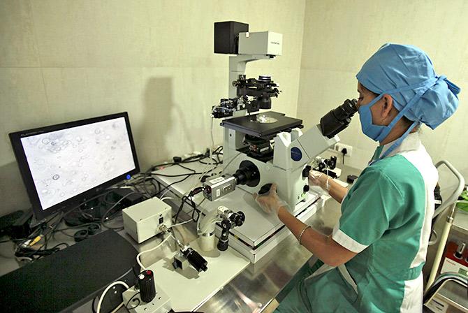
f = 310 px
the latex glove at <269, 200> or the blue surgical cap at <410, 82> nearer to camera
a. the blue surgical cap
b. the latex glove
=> a
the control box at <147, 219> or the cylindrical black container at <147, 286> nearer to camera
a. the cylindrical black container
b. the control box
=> a
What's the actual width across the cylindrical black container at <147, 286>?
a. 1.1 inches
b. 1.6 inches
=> b
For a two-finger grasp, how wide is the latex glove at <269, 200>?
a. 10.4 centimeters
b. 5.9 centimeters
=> a
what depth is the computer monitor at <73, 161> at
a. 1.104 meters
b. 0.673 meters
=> a
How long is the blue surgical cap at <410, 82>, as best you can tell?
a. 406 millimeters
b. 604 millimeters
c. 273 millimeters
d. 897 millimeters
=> c
